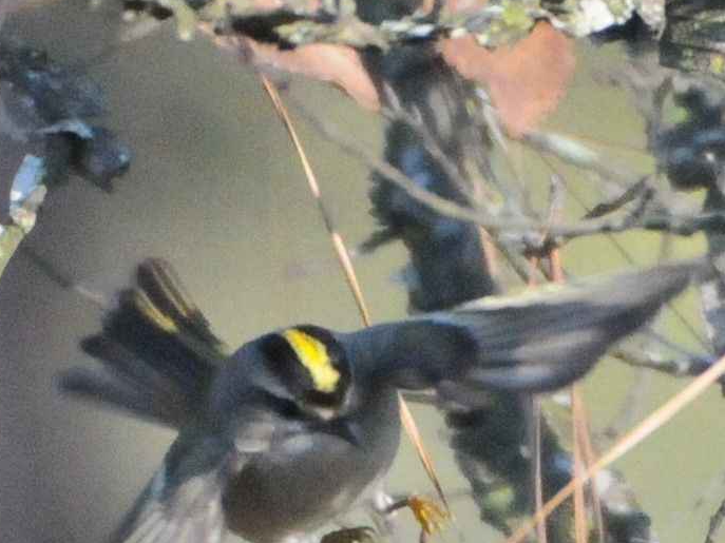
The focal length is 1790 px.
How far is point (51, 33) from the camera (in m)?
0.40
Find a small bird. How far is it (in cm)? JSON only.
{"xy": [296, 418], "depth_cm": 36.5}
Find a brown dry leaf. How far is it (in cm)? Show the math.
Position in the image: (316, 65)
Edge pixels: (217, 39), (375, 86)
Span in pixels = sqrt((375 - 217)^2 + (86 - 39)^2) = 165 px
True span ≈ 3.2 cm
Depth = focal length * true span / span in pixels = 1790 * 3.2 / 165 = 34.7 cm
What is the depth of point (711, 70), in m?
0.34
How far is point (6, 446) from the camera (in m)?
0.41
